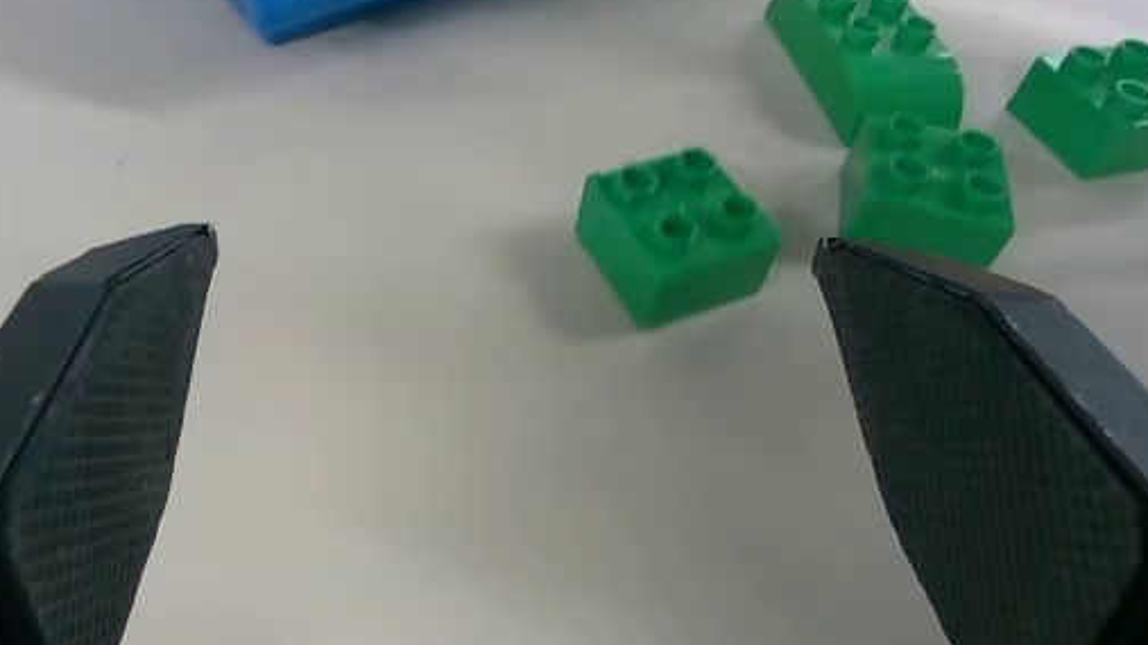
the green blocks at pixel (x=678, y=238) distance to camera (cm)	19
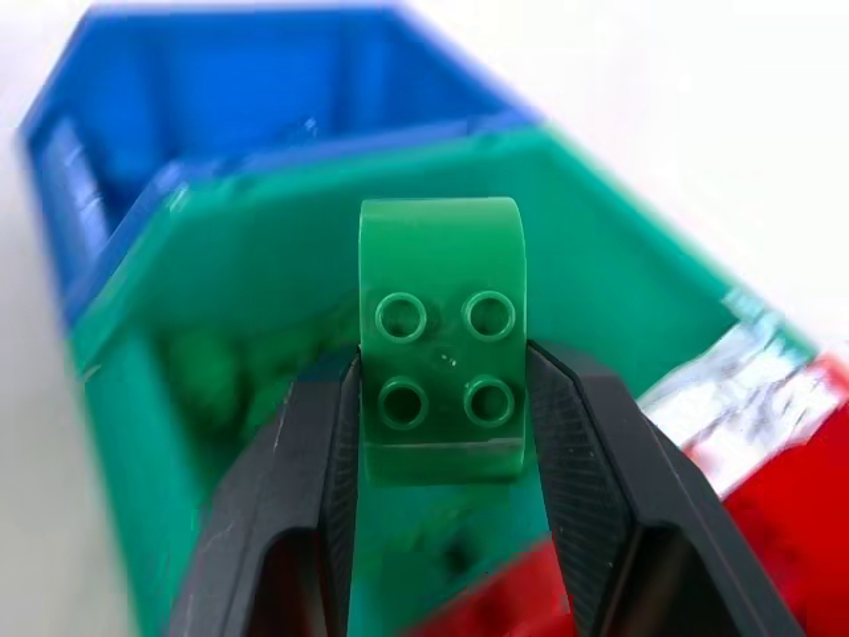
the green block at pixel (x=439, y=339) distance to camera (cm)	9
